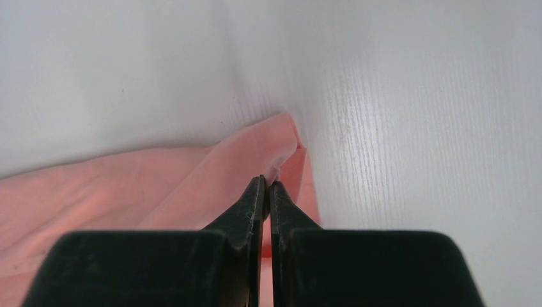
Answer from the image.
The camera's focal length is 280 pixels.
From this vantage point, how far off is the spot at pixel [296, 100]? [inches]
About 9.3 in
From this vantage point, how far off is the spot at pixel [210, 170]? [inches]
About 9.6 in
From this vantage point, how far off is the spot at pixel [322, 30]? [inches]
About 8.8 in
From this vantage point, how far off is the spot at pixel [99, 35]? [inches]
About 9.2 in
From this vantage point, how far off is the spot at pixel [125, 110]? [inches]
About 9.7 in
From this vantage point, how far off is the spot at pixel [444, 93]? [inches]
About 9.0 in
